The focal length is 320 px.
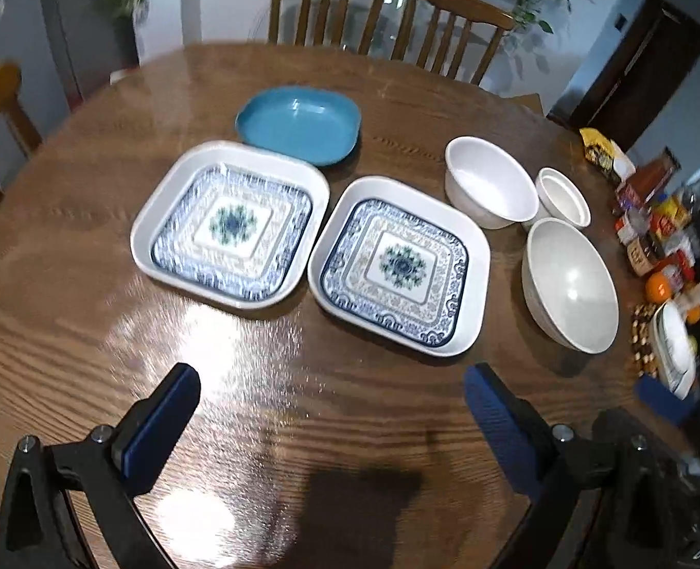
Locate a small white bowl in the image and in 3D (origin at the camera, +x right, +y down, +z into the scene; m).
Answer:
[564, 195], at (0.269, -0.108, 0.317)

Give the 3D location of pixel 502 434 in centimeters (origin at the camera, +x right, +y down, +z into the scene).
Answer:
(4.7, 4.6, 8.0)

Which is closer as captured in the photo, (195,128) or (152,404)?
(152,404)

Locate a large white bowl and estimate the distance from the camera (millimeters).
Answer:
(573, 285), 290 millimeters

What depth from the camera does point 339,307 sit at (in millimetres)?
239

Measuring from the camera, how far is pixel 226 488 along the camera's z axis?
0.551 feet

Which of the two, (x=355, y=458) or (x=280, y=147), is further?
(x=280, y=147)

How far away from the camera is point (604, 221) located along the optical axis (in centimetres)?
41.3

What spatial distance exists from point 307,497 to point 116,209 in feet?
0.970

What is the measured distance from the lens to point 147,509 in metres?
0.143

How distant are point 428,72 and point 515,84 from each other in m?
1.092

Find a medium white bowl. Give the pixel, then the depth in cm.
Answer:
[489,188], 33.6 cm

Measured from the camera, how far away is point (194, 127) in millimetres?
298

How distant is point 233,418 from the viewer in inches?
7.51

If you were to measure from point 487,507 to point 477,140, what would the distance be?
0.364 m

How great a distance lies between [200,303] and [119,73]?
1361mm

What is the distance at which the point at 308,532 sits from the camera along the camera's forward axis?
165 mm

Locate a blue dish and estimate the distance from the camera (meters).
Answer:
[300,123], 0.321 meters

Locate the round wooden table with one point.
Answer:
(52, 259)

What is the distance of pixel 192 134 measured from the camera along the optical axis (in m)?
0.293

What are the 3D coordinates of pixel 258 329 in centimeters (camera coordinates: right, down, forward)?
(-6.7, 3.3, 22.2)
